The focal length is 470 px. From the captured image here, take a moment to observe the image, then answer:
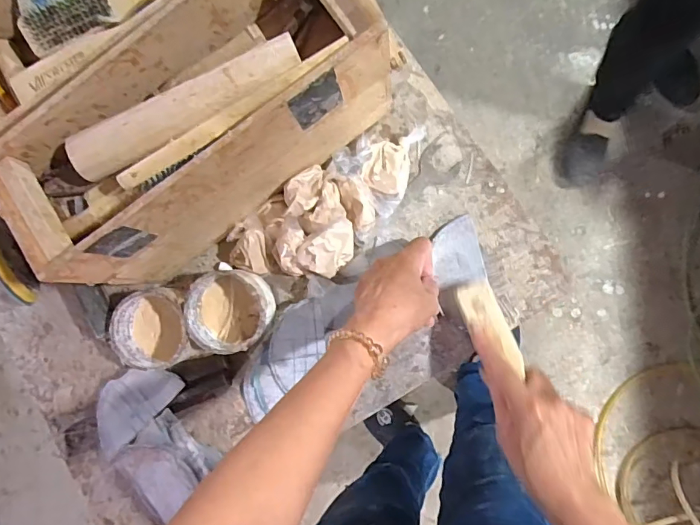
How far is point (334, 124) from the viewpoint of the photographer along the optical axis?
16.61 inches

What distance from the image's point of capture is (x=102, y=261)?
0.374m

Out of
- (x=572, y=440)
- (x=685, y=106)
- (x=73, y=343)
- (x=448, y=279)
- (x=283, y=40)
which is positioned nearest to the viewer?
(x=283, y=40)

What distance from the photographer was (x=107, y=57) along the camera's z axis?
0.343 meters

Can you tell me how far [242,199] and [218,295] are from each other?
0.111 metres

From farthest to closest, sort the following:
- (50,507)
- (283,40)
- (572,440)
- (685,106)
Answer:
(50,507) > (685,106) > (572,440) > (283,40)

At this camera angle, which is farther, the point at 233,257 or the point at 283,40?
the point at 233,257

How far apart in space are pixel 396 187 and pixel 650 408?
0.914 meters

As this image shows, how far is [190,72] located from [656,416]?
44.66 inches

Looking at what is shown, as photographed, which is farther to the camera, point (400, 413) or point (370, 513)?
point (400, 413)

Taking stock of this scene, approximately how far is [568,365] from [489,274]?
70.6 centimetres

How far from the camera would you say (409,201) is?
493mm

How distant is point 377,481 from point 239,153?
56.5cm

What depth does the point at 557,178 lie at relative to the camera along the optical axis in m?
1.090

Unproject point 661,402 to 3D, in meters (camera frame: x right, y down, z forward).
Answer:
(0.663, 0.300, 1.046)

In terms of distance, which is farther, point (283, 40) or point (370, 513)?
point (370, 513)

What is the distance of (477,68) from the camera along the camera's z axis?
1.115 meters

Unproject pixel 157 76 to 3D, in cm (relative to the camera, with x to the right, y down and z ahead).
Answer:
(-16.5, -15.9, 39.5)

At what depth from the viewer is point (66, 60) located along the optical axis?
1.274ft

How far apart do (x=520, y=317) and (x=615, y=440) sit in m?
0.776

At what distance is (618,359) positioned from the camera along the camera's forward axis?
3.482 feet

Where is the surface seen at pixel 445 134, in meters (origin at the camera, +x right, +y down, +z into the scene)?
(0.098, -0.132, 0.493)

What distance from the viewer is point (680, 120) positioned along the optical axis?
1.055 meters
